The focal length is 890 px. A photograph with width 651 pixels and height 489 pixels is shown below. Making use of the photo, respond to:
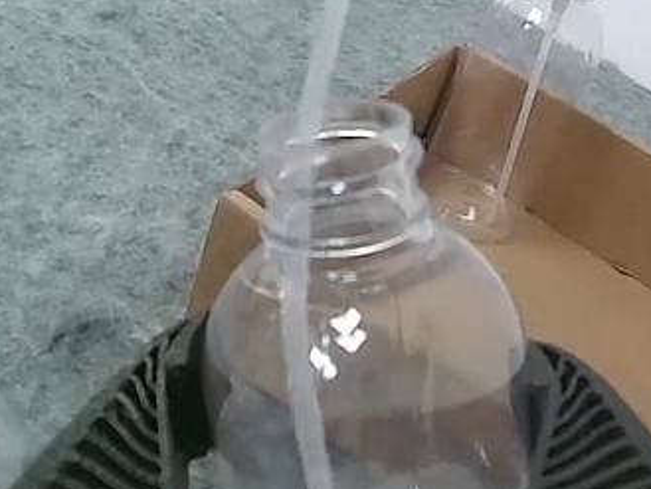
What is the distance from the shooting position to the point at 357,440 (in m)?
0.108

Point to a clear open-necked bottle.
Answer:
(359, 369)

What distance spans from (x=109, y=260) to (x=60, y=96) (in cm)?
8.7

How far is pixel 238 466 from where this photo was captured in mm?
115

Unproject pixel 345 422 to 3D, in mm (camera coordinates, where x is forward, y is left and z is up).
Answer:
(107, -2, -21)

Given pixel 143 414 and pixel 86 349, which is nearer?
pixel 143 414

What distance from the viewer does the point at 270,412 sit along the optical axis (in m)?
0.109

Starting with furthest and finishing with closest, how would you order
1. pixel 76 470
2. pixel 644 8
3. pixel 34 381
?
pixel 644 8, pixel 34 381, pixel 76 470

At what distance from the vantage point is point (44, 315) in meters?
0.255

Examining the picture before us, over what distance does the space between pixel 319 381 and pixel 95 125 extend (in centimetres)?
23.9

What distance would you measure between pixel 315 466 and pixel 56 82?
26.2cm

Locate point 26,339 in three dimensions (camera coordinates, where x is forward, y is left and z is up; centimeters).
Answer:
(24.9, 7.9, -2.5)

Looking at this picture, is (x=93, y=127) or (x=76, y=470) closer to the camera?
(x=76, y=470)

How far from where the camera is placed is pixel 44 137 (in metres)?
0.311

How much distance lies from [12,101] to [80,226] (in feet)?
0.222

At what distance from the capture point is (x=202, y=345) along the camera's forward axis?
12.0 cm

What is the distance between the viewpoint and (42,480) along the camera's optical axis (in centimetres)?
9.7

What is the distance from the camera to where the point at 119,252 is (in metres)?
0.278
